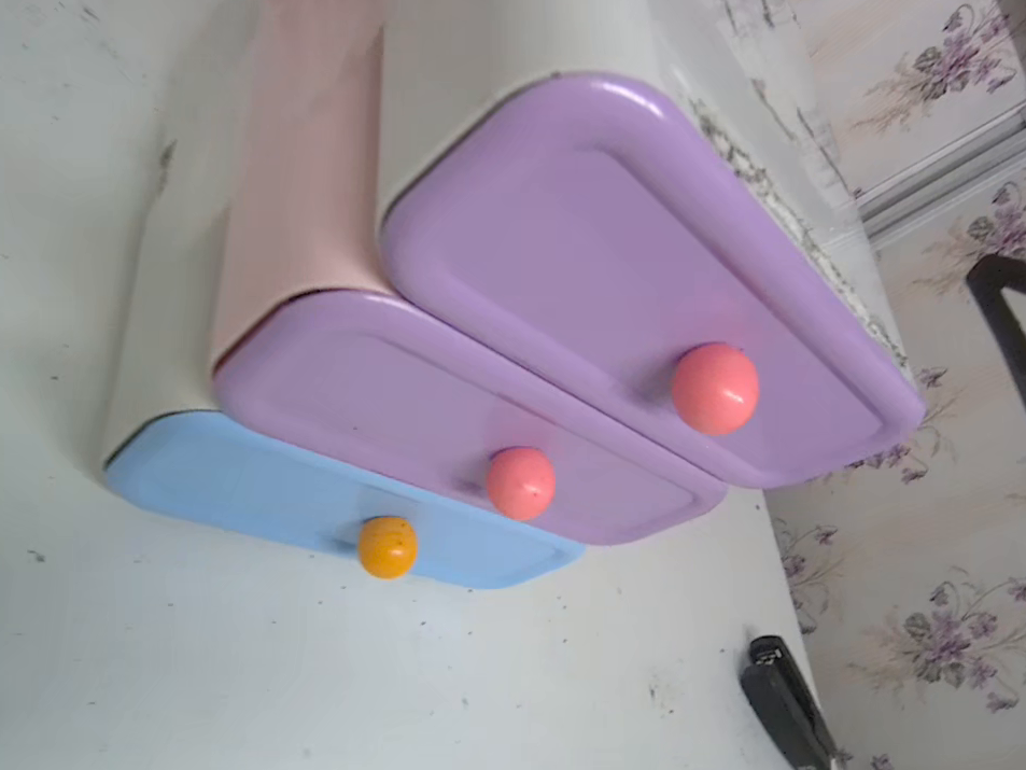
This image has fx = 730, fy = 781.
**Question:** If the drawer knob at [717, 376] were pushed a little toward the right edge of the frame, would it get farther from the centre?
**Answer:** yes

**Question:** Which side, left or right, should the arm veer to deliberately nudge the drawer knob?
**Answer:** right

